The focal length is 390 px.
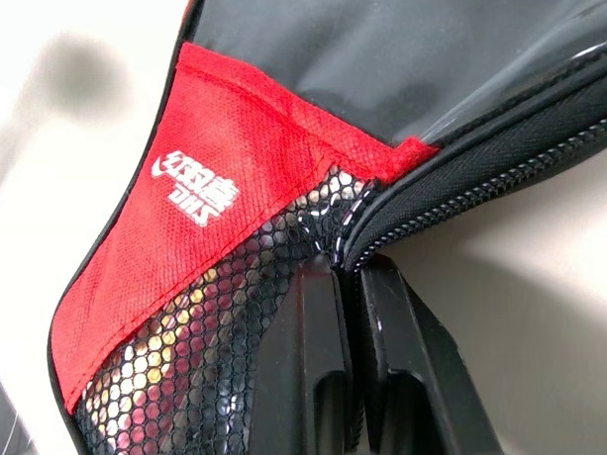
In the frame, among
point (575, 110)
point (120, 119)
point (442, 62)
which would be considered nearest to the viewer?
point (575, 110)

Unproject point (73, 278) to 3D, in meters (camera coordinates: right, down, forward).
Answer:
(-0.093, 0.021, 0.156)

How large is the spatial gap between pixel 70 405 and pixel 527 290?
0.423ft

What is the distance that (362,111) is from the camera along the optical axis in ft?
0.322

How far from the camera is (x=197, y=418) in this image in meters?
0.097

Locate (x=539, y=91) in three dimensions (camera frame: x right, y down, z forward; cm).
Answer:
(4.0, -2.3, 6.5)

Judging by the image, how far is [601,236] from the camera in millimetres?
84

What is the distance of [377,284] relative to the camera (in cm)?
7.6

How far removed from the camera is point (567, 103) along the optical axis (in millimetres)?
62

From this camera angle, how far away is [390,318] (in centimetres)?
6.8

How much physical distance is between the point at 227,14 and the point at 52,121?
0.158 metres

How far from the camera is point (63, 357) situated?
0.404ft

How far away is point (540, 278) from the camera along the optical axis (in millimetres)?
87

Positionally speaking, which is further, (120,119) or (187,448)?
(120,119)

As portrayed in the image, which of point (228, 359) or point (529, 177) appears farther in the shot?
point (228, 359)

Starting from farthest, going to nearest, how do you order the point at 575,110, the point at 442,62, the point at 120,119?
the point at 120,119 > the point at 442,62 > the point at 575,110

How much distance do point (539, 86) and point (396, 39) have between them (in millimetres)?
42

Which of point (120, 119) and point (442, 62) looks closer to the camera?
point (442, 62)

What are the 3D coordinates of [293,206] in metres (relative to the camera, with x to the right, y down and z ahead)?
(-0.002, -0.005, 0.097)

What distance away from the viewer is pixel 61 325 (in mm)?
131

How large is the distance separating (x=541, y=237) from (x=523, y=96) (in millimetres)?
38

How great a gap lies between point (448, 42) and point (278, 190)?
0.053m

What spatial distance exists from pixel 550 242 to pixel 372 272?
0.140ft
